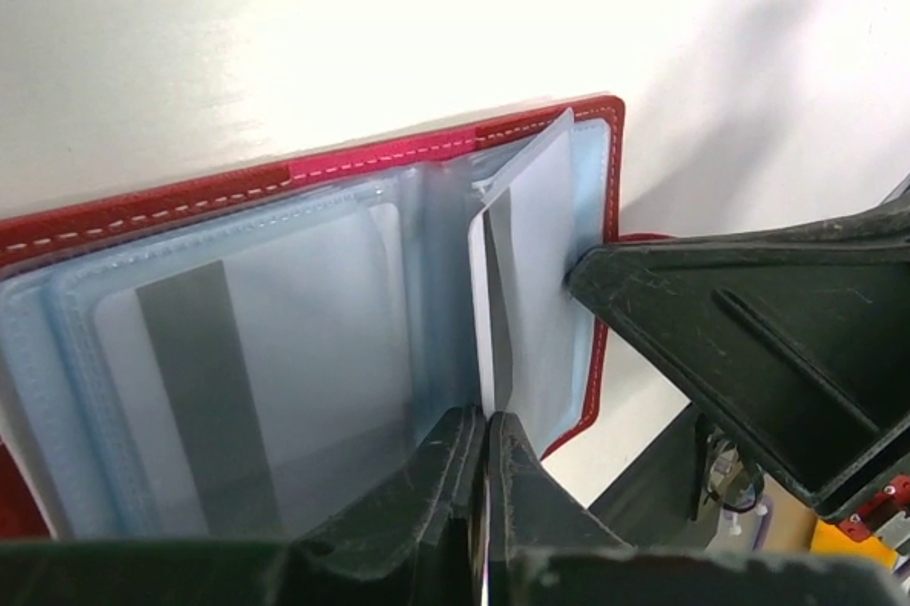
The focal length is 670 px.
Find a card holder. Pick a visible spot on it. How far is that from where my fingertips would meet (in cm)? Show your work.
Where the fingertips would meet: at (488, 422), depth ≈ 14.9 cm
Card holder: at (240, 355), depth ≈ 10.4 cm
Ahead = object depth − fingertip depth = 10.4 − 14.9 = -4.5 cm
Right of the fingertips ≈ -3.8 cm
Down from the fingertips ≈ -1.5 cm
Distance = √(ahead² + right² + down²) = √((-4.5)² + (-3.8)² + (-1.5)²) = 6.1 cm
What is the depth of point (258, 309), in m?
0.10
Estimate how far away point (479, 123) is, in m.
0.14
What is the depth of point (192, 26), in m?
0.09
